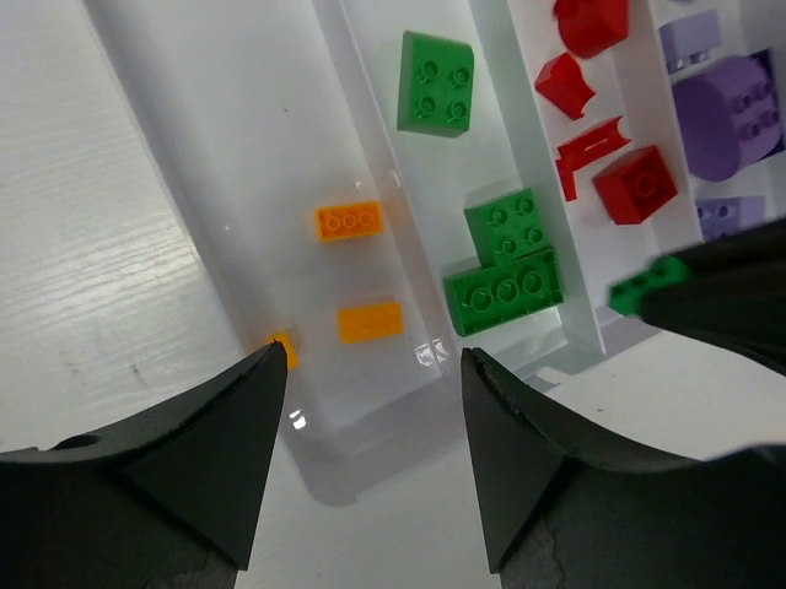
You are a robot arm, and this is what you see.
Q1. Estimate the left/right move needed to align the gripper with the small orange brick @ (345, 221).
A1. Left 0.7 inches

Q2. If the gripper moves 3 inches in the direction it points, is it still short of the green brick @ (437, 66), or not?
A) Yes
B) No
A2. A)

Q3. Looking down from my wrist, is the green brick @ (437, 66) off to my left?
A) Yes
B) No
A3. B)

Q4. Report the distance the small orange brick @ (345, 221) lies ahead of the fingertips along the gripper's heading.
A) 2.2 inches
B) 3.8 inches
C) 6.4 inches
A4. B)

